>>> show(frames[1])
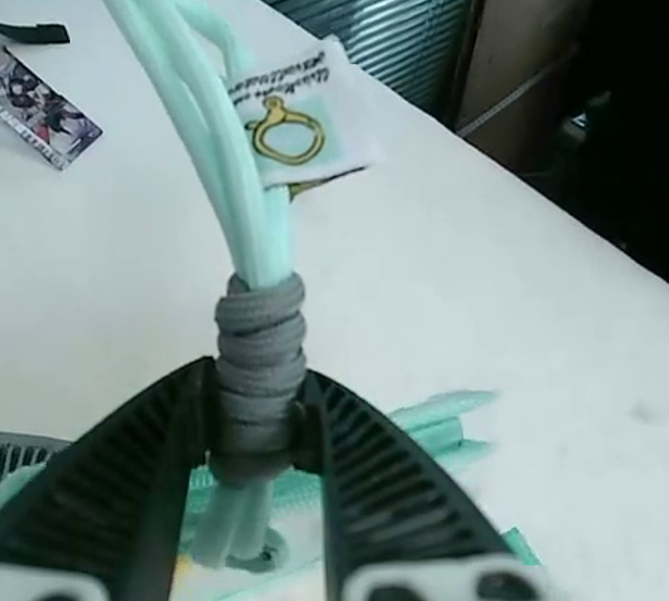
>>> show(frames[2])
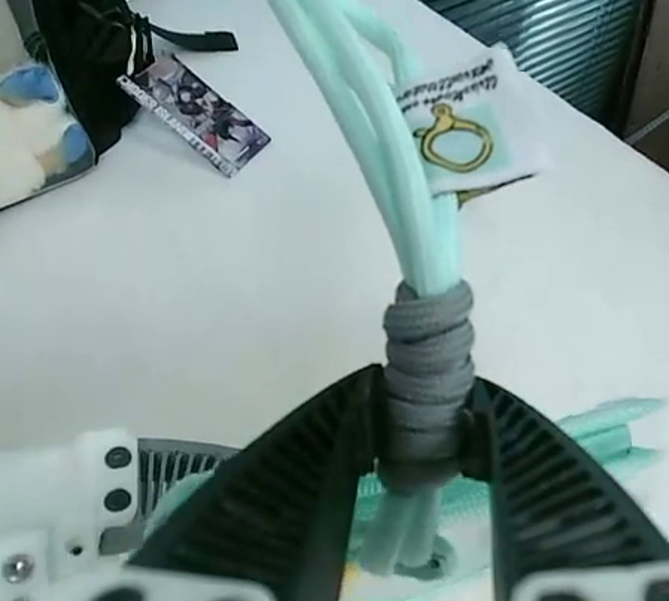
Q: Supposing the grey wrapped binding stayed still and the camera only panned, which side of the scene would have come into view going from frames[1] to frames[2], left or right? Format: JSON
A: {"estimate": "left"}
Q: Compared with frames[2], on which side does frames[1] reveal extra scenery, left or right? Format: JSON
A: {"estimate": "right"}
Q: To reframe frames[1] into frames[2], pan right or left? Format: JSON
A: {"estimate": "left"}
